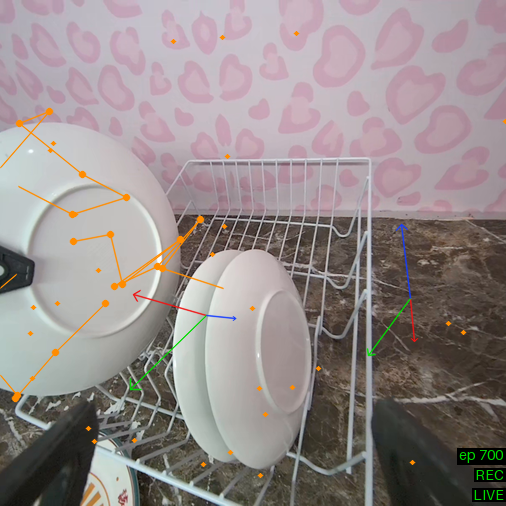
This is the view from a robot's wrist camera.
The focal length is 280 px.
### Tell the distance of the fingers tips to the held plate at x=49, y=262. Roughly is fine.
roughly 158 mm

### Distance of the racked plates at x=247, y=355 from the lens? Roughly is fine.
roughly 239 mm

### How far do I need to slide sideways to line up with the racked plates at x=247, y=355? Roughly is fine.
right: 15 mm

